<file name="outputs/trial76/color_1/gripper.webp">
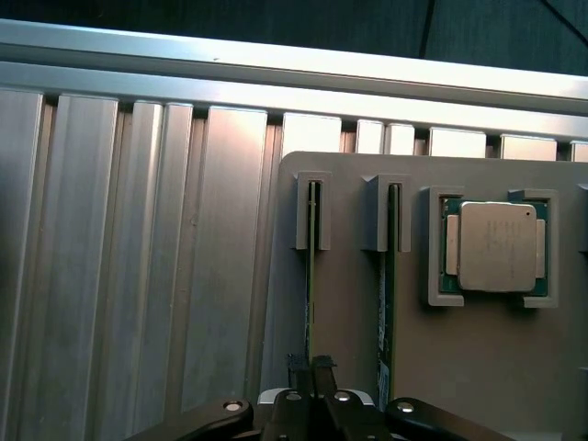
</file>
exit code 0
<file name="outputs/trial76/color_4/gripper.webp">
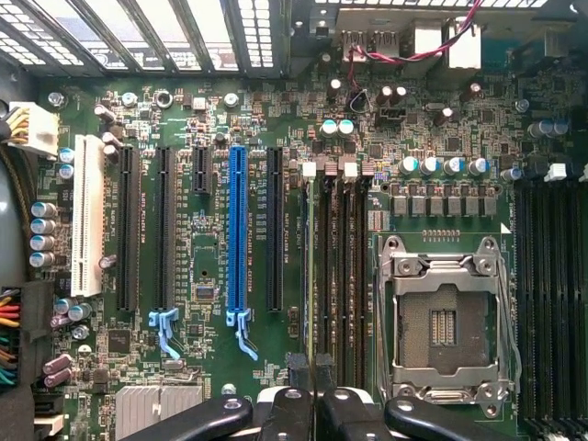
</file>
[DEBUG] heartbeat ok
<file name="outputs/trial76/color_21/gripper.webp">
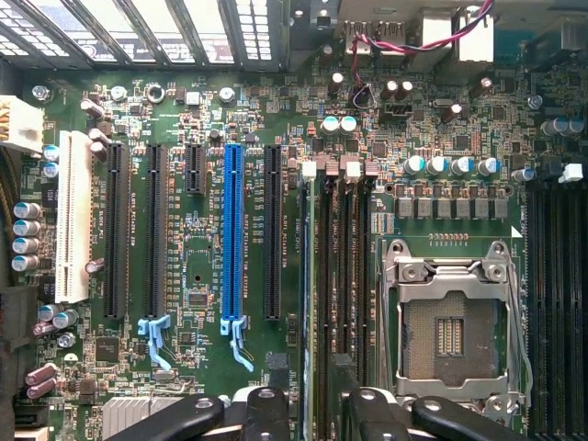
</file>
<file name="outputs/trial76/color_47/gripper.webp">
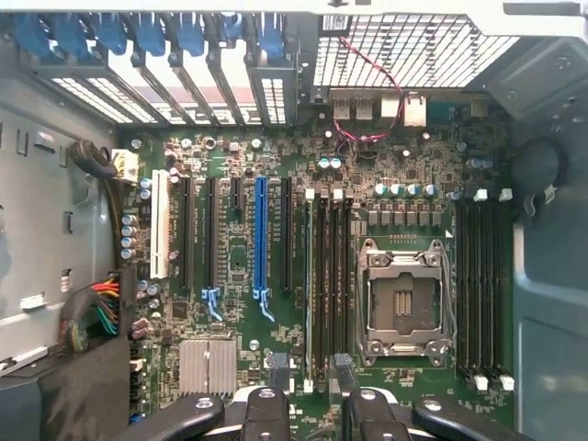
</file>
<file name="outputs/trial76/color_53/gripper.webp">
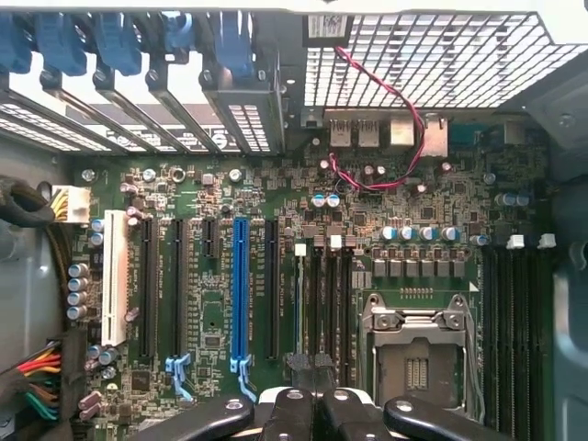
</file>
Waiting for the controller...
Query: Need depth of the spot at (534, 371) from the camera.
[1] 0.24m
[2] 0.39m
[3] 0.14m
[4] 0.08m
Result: [1]
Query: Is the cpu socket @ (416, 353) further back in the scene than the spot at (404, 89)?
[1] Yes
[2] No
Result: [1]
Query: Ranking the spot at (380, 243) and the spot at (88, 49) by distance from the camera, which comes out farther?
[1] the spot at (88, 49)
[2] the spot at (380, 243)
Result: [2]
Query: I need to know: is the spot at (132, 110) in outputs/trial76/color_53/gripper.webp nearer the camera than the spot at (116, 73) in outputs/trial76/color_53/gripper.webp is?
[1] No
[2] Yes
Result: [1]
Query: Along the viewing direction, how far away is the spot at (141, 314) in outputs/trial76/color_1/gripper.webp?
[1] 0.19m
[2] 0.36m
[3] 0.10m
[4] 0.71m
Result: [1]
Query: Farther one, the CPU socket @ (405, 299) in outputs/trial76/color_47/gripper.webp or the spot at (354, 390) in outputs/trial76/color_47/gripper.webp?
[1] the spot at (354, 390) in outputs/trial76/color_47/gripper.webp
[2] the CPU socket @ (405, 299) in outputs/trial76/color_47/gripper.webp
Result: [2]
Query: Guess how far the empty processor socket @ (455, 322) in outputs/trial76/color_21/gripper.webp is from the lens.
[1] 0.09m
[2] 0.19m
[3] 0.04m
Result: [2]
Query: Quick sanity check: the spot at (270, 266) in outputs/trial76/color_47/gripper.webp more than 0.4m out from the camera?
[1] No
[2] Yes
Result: [1]
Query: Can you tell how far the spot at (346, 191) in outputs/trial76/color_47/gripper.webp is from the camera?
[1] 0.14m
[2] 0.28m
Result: [2]
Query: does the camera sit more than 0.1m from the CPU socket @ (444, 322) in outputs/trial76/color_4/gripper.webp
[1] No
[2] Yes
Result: [2]
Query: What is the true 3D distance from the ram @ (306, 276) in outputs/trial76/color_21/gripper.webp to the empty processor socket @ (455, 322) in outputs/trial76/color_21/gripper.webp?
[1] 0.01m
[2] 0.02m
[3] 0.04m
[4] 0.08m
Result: [4]
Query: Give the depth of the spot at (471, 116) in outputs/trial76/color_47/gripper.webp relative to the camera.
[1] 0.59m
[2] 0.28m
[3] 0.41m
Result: [2]
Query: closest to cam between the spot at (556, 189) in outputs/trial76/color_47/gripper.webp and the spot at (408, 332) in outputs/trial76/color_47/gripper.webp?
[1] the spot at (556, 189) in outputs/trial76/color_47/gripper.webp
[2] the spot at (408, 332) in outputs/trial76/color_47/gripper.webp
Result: [1]
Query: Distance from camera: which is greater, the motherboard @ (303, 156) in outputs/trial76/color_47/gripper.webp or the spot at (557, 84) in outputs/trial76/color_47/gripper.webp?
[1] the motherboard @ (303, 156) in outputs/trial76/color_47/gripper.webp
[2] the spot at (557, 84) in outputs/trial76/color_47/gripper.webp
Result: [1]
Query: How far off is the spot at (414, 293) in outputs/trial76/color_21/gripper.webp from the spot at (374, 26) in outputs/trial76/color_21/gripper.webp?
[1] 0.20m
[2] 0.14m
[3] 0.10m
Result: [2]
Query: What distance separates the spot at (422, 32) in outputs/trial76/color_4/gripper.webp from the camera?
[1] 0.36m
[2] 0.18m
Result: [2]
